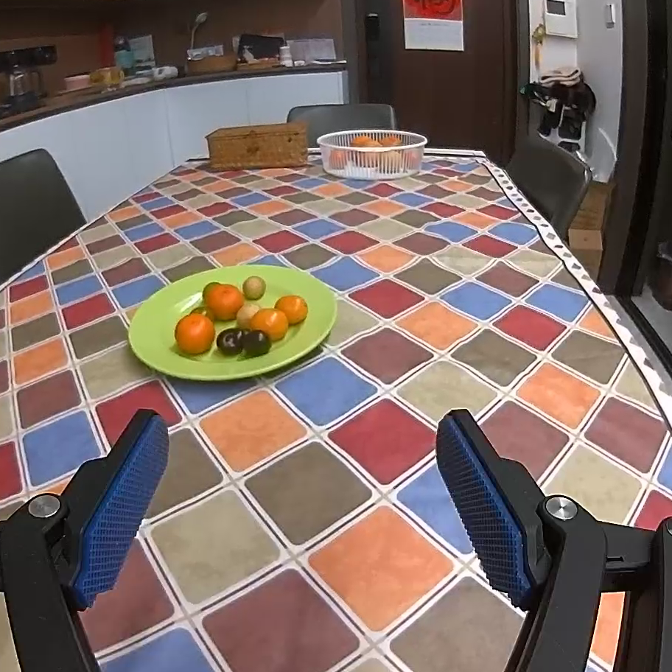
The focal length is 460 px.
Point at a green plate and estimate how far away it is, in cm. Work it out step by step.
Location: (149, 333)
Edge pixels: (128, 335), (336, 311)
Apparent span = √((336 - 128)² + (335 - 311)²) = 209 px
Physical span ≈ 22.0 cm
Depth = focal length × physical span / apparent span = 460 × 22.0 / 209 = 48.4 cm
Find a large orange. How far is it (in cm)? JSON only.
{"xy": [223, 299], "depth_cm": 48.1}
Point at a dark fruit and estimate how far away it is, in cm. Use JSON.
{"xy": [256, 343], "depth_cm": 42.0}
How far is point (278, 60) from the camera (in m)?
2.11
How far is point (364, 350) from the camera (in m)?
0.44
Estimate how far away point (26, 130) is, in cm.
120.7
